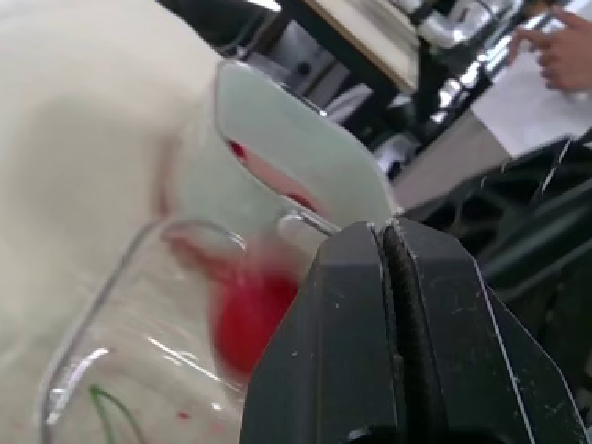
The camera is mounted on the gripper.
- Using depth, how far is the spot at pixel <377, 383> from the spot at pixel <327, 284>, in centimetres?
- 1.5 cm
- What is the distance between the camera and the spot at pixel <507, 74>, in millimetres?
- 975 mm
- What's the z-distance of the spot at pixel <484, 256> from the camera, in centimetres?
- 12.1 cm
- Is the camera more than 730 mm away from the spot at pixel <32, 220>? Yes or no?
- no
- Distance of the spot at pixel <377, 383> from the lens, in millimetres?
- 61 mm
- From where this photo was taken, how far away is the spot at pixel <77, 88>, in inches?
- 16.4 in
